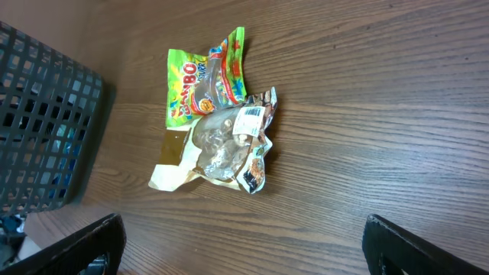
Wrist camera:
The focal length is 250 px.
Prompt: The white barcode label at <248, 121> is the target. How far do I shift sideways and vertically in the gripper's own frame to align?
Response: You'd move 0.8 centimetres to the right and 5.6 centimetres down.

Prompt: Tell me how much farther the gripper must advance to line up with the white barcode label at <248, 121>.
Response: 25.6 centimetres ahead.

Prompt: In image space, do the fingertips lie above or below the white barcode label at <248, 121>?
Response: In the picture, the fingertips are below the white barcode label at <248, 121>.

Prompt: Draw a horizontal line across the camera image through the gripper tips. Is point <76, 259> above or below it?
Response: Point <76, 259> appears below the gripper tips in the camera image.

